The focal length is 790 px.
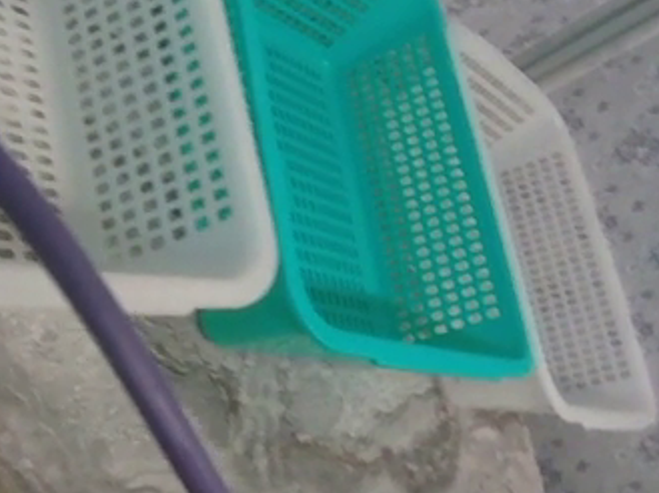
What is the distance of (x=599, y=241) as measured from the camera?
31.89 inches

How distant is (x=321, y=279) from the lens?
22.86 inches

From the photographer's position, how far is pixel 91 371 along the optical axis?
1.304ft

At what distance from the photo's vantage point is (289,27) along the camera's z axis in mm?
661

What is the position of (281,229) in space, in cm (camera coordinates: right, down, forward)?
(-2.4, -0.8, 39.0)

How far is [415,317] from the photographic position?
0.611 meters

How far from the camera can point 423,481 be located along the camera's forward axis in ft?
1.925

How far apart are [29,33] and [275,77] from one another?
0.229m

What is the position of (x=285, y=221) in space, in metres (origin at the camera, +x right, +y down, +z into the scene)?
(-0.022, -0.012, 0.394)

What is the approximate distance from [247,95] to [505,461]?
435mm

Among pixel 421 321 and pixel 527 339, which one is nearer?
pixel 527 339

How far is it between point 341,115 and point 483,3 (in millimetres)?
213

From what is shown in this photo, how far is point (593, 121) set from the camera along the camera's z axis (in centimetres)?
85.4

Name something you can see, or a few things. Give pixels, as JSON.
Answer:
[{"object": "dark purple strand", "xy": [69, 267]}]

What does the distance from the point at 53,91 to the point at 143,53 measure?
59mm

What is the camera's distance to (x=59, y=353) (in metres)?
0.387

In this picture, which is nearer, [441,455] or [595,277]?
[441,455]

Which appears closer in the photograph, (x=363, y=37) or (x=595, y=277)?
(x=363, y=37)
